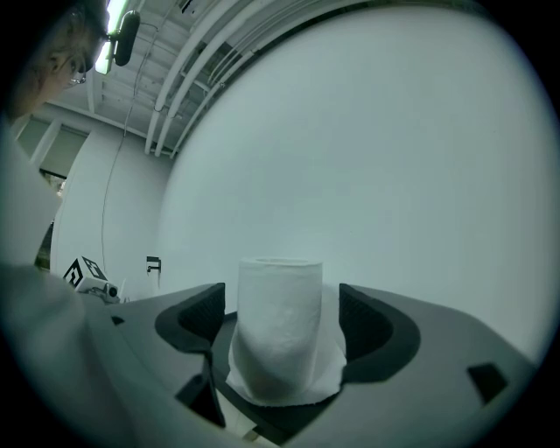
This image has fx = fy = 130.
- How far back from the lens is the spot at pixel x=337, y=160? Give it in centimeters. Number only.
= 13.7
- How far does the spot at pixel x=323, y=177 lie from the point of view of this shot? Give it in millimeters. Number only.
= 144
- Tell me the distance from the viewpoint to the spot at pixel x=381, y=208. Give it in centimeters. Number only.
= 10.2
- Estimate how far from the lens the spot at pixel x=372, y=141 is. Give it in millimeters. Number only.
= 114
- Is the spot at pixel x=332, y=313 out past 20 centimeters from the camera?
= no
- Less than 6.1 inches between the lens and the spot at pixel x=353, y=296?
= yes
